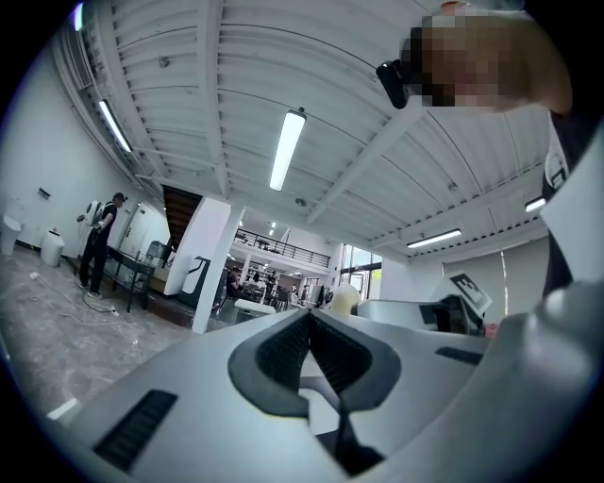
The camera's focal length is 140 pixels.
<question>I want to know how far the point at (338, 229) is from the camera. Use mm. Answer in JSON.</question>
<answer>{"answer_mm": 3447}</answer>
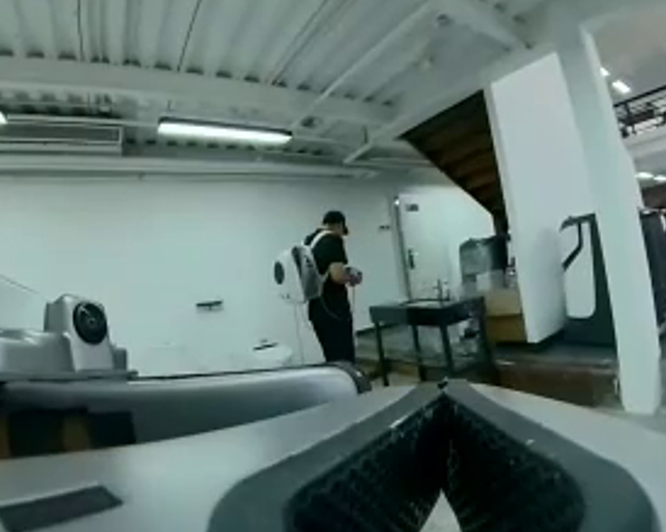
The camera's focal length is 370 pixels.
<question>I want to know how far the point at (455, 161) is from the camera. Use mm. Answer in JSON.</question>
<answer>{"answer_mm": 4005}</answer>
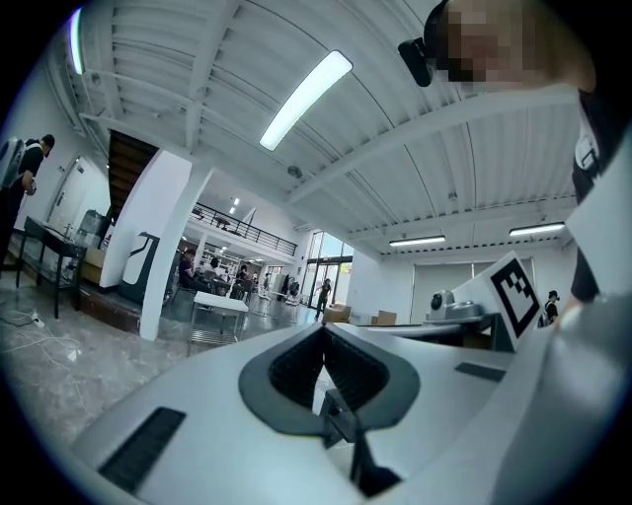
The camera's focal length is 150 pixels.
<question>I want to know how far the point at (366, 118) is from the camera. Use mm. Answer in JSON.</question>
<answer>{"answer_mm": 1148}</answer>
